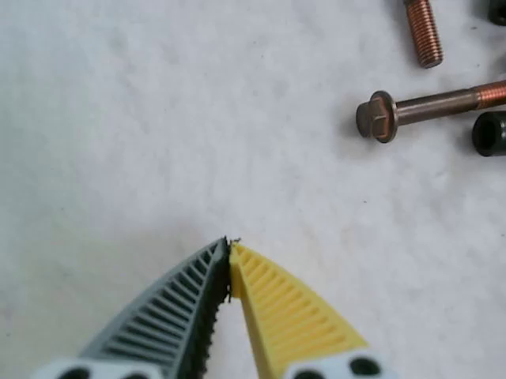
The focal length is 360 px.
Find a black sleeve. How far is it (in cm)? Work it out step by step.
Location: (491, 133)
Opposite edges: (489, 112), (489, 155)
Span in pixels = 155 - 112 = 43 px
True span: about 1.7 cm
Distance from the camera = focal length * true span / span in pixels = 360 * 1.7 / 43 = 14.2 cm
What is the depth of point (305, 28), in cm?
16.1
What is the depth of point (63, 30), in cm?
16.8
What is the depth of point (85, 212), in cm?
15.1
